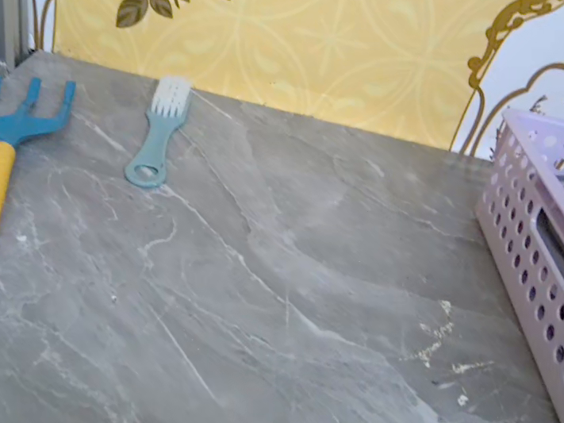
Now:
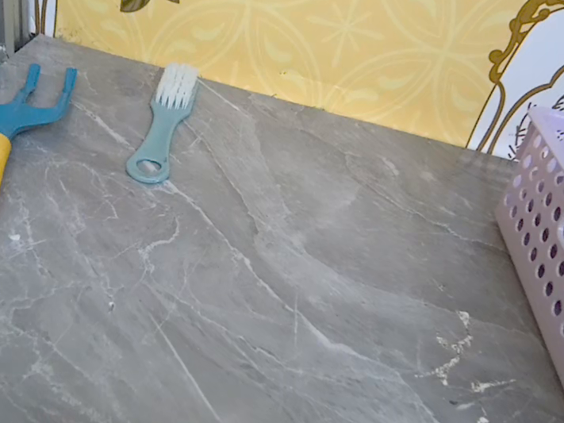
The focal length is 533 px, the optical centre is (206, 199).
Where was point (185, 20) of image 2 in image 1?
[178, 33]
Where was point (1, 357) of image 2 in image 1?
[12, 346]
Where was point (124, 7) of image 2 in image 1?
[120, 23]
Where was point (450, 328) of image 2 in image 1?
[432, 316]
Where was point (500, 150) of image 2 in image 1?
[482, 152]
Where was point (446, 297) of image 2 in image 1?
[429, 288]
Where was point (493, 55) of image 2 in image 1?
[472, 62]
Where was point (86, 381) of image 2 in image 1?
[91, 367]
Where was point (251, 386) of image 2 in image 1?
[245, 370]
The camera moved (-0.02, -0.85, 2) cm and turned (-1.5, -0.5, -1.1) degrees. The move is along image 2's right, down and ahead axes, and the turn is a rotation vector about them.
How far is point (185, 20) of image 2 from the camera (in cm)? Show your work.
Match in image 1: (178, 33)
Lens distortion: small, but non-square pixels can throw off triangulation
Depth ≈ 51.1 cm
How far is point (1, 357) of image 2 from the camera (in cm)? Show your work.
Match in image 1: (12, 346)
Lens distortion: small, but non-square pixels can throw off triangulation
Depth ≈ 24.4 cm
